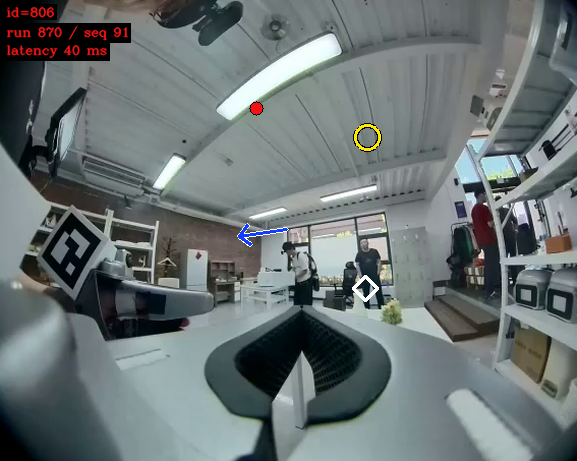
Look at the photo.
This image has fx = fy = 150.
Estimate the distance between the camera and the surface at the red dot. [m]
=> 1.3 meters
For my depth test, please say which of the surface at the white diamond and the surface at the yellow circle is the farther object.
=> the surface at the white diamond
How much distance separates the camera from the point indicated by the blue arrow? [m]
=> 5.2 meters
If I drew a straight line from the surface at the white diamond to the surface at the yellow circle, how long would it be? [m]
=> 2.7 meters
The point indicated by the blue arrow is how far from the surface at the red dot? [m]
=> 4.4 meters
